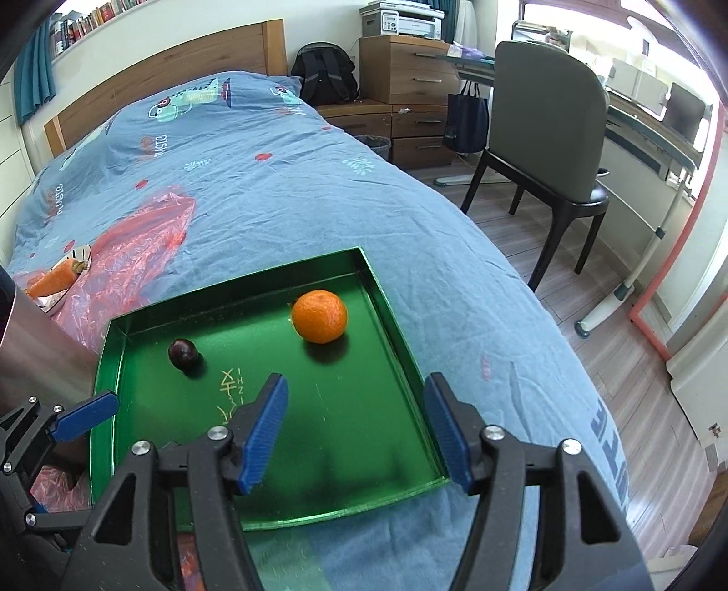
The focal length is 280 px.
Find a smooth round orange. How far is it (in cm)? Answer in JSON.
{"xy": [319, 317], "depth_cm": 21.6}
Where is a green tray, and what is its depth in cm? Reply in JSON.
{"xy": [355, 446], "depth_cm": 18.3}
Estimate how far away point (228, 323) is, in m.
0.255
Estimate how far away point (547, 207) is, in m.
1.344
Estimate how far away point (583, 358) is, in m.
0.724
